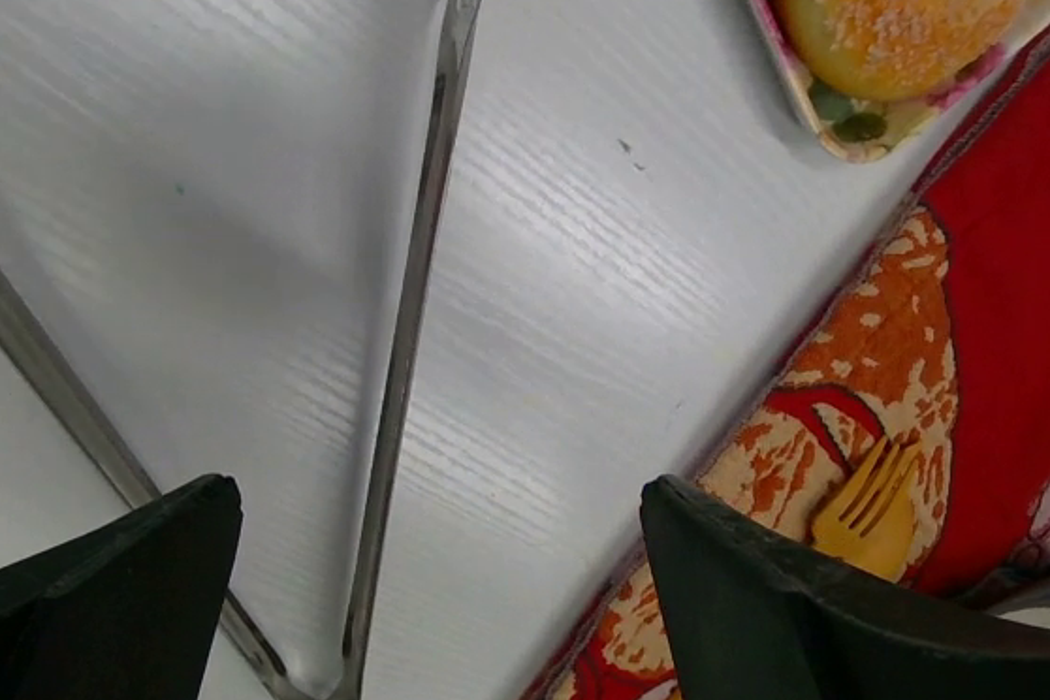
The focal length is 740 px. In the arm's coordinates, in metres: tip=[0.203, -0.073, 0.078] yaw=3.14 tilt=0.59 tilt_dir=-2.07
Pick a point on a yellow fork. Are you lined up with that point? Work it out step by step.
Yellow fork: pixel (879, 505)
Where the gripper would land: (371, 372)
Offset right in the picture: about 0.181 m
Offset up in the picture: about -0.066 m
Picture right, in the arm's axes = (cos(yaw), sin(yaw)) = (cos(3.14), sin(3.14)) = (-1.000, 0.002)
Picture up, in the arm's axes = (-sin(yaw), cos(yaw)) = (-0.002, -1.000)
Move = offset right * picture right + offset up * picture up = 0.181 * (-1.000, 0.002) + (-0.066) * (-0.002, -1.000) = (-0.181, 0.066) m
New position = tip + move = (0.203, -0.073) + (-0.181, 0.066) = (0.022, -0.007) m
Length of the move = sqrt((-0.181)^2 + 0.066^2) = 0.193 m
Lined up (within 0.02 m)? 0.193 >= 0.02, so no
